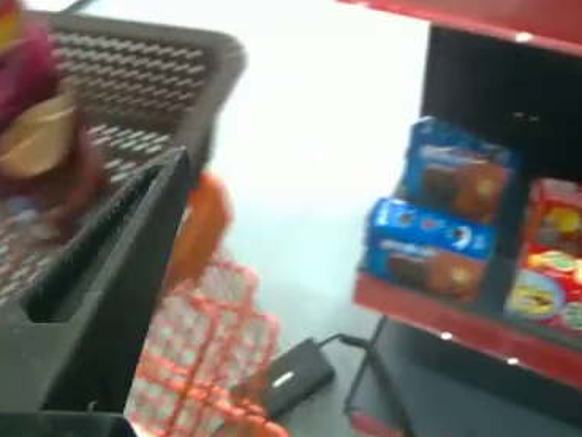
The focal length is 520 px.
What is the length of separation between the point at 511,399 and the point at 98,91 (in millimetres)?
893

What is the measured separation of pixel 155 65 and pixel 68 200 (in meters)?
0.123

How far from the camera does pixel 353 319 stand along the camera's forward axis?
3.914 ft

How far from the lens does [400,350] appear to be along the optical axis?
1030 millimetres

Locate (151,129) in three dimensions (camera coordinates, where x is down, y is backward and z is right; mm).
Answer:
(-70, -414, -107)

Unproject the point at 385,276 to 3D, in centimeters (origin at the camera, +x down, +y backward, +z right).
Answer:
(7.1, -63.0, 11.7)

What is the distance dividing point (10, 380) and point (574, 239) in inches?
25.49

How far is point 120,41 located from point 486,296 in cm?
47.7

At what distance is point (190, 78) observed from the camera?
0.376 metres

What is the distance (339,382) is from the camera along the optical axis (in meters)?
1.079

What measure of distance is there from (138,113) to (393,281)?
361 millimetres

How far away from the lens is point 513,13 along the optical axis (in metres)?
0.295

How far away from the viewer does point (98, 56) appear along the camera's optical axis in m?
0.397

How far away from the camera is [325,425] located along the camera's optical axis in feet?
3.384

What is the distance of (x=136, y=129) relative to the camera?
419mm

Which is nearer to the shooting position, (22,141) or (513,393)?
(22,141)

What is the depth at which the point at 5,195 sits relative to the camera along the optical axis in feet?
0.973

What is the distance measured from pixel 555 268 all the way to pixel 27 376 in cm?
54.7

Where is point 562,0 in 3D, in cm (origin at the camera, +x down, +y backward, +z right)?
(-12.7, -28.1, 15.8)
